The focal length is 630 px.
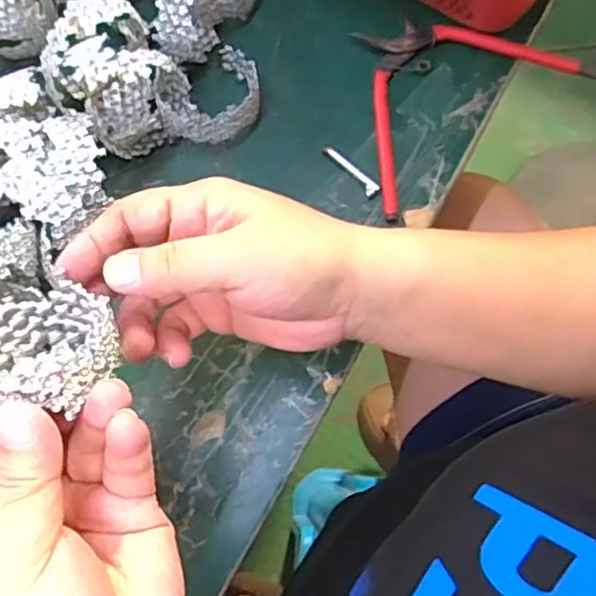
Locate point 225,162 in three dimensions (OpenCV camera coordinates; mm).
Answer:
(-45, -83, 380)

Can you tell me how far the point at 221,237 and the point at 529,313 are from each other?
138 millimetres

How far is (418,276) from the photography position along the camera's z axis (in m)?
0.258

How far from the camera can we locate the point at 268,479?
0.328 meters

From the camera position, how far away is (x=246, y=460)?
0.329 m

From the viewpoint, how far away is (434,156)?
1.238ft

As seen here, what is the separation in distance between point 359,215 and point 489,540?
0.208 meters

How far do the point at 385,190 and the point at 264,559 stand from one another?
2.392ft

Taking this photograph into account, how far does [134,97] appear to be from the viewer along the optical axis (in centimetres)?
38.3

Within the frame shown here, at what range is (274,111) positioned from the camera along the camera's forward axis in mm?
393

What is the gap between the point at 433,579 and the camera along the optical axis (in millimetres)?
217

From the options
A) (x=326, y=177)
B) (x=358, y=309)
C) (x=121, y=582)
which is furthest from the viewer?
(x=326, y=177)

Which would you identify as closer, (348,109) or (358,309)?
(358,309)

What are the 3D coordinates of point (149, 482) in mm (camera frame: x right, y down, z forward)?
(-55, 69, 236)

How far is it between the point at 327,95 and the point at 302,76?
2.2 centimetres

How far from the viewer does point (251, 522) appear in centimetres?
32.2

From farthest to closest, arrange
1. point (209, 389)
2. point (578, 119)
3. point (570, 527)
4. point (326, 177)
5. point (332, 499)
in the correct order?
point (578, 119), point (332, 499), point (326, 177), point (209, 389), point (570, 527)

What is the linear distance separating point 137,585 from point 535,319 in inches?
7.52

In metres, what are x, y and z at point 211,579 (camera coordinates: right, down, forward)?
(-0.042, 0.137, 0.310)

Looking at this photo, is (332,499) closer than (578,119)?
Yes

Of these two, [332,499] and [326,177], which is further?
[332,499]

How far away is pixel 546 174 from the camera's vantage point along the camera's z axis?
1.084 m

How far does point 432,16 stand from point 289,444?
28.4cm
